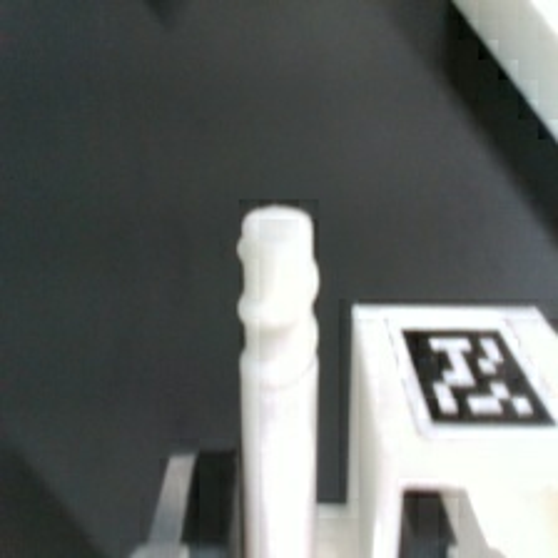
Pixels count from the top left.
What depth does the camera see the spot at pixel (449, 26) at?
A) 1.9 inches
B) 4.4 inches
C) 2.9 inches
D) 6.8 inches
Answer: D
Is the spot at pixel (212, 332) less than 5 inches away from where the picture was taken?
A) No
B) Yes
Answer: A
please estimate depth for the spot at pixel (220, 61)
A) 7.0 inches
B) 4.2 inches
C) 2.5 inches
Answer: A
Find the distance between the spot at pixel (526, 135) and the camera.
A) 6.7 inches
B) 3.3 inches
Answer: A
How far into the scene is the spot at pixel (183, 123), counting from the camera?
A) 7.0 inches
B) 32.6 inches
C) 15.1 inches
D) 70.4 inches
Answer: A
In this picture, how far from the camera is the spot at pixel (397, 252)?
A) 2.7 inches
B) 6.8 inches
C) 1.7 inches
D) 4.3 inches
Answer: B
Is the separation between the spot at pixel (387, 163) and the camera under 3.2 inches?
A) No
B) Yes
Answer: A
